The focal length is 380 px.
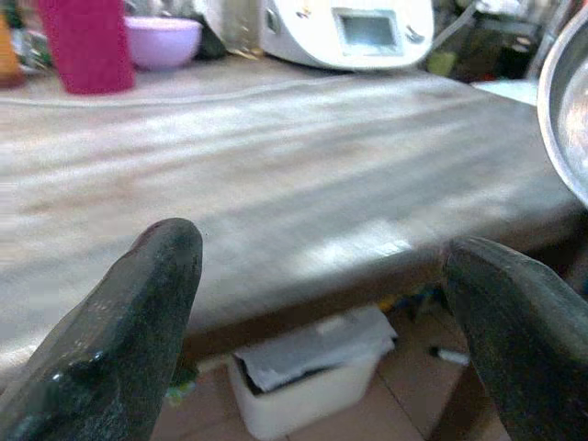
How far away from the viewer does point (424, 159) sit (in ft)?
1.07

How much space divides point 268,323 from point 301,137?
8.09 inches

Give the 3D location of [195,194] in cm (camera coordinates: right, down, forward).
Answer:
(-7.0, -1.7, 25.4)

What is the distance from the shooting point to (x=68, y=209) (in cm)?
23.3

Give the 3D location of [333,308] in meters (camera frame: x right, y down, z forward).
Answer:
(0.021, 0.052, 0.217)

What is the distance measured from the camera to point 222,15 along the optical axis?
2.342 feet

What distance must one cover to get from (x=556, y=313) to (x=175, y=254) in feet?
0.24

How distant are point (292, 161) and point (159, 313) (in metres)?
0.24

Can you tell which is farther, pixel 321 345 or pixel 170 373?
pixel 321 345

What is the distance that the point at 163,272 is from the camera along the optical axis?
0.247 ft

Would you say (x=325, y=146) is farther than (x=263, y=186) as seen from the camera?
Yes

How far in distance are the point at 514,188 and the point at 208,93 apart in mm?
355

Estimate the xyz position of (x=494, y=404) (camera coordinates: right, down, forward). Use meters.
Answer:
(0.040, 0.038, 0.076)

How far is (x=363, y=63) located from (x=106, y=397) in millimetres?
624

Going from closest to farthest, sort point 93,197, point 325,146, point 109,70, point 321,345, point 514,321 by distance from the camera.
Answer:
1. point 514,321
2. point 93,197
3. point 325,146
4. point 109,70
5. point 321,345

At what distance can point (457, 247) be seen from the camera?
94 mm

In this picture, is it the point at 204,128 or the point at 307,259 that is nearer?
the point at 307,259

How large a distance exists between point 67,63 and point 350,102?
34.0 centimetres

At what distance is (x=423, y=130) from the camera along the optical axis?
0.39 meters

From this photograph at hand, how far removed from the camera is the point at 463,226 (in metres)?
0.24

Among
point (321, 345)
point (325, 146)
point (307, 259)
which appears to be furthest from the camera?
point (321, 345)

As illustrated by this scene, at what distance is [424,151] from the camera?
341 mm

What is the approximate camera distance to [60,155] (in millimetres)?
297
